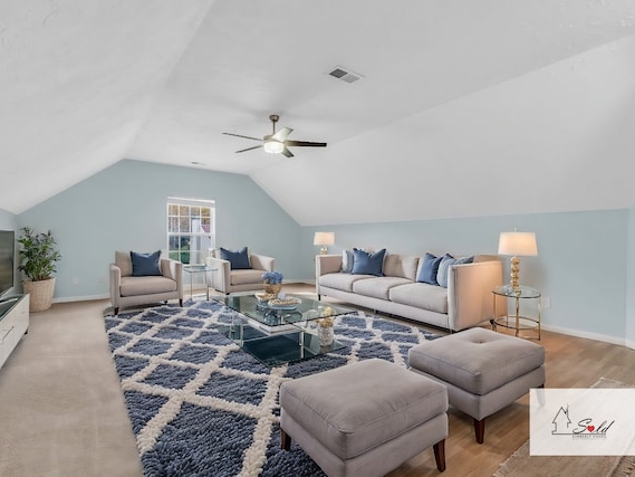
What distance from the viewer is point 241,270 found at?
573 cm

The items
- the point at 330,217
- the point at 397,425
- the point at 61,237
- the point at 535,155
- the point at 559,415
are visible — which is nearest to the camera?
the point at 397,425

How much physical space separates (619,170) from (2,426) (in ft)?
16.9

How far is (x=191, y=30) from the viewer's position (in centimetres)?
216

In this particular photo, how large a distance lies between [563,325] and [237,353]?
3612 mm

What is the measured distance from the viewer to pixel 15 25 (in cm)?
110

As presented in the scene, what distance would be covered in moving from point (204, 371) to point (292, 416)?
4.32 ft

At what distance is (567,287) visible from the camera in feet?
12.4

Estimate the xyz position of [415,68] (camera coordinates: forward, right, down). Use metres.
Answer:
(2.74, 0.80, -1.40)

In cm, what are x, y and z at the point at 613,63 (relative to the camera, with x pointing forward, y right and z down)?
(249, 214, -127)

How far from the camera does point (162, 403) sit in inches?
82.6

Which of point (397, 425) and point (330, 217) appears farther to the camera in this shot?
point (330, 217)

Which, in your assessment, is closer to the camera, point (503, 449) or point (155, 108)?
point (503, 449)

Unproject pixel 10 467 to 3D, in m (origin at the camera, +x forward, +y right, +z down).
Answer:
(1.52, -1.51, 1.12)

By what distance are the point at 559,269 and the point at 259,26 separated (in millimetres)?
3973

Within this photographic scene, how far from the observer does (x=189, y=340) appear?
3326mm

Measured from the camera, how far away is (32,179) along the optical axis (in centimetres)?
335

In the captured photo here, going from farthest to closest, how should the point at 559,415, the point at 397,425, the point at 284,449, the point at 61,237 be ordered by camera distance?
the point at 61,237
the point at 559,415
the point at 284,449
the point at 397,425

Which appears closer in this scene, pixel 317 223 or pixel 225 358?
pixel 225 358

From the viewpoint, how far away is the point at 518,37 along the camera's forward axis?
2.30 metres

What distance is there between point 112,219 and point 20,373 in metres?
3.60

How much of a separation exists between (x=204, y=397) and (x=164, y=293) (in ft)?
9.24

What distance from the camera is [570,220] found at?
3.79 metres
